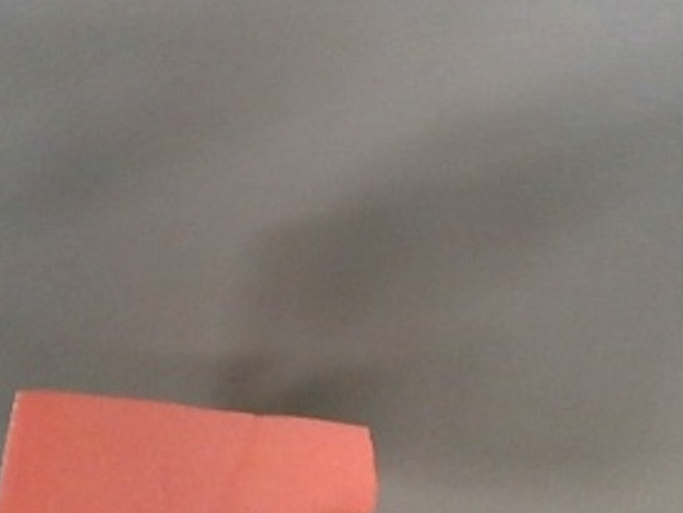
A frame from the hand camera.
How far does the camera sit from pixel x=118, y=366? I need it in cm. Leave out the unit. 22.5
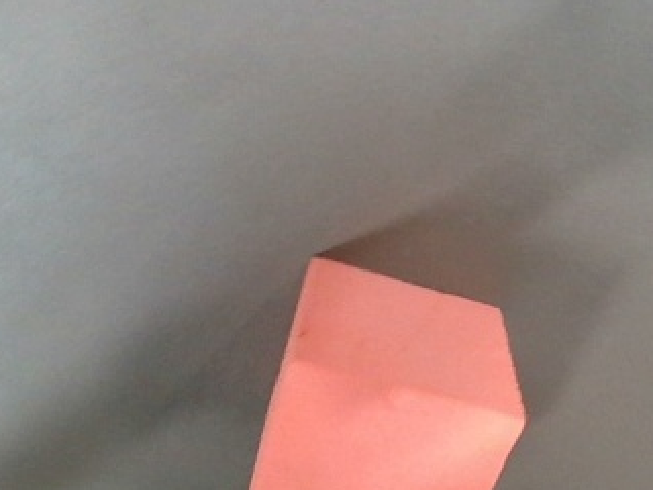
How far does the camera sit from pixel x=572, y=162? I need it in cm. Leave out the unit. 22.0
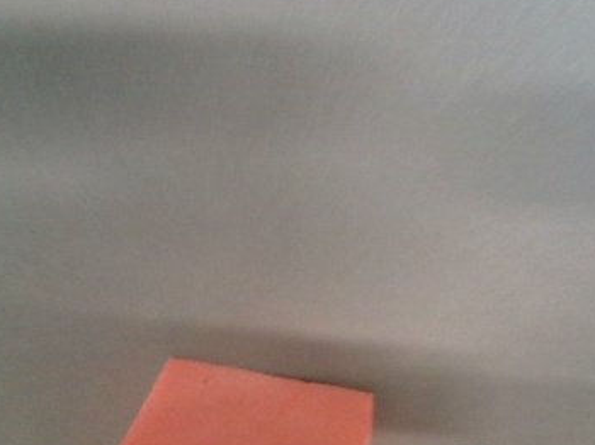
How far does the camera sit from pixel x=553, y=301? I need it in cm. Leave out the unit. 17.7
